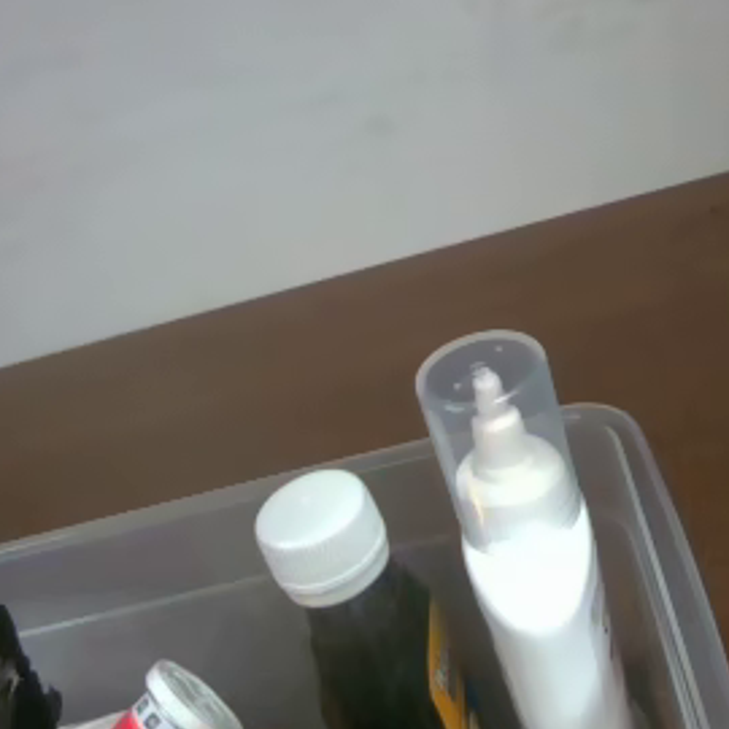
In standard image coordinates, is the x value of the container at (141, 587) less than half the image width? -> yes
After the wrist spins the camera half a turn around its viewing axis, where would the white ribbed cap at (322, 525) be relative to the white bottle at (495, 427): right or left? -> right
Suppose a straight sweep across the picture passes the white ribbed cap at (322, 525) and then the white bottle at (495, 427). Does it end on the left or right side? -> right
